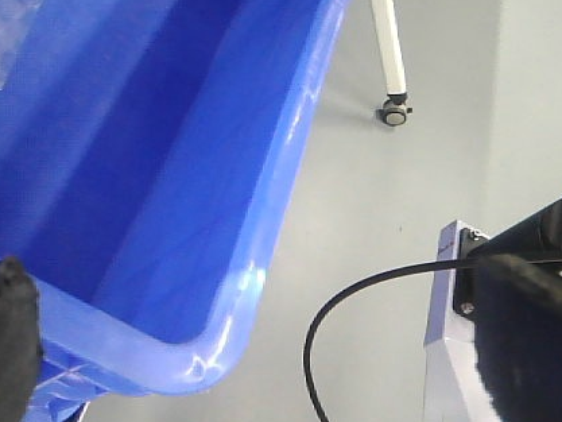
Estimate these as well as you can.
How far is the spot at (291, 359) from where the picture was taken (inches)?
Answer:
52.0
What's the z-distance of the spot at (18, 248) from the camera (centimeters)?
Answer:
35.9
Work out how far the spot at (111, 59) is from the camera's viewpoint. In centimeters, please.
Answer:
44.1
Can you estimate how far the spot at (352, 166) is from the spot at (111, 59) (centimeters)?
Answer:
120.4
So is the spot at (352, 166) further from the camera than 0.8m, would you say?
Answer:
yes
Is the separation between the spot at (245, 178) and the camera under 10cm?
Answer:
no
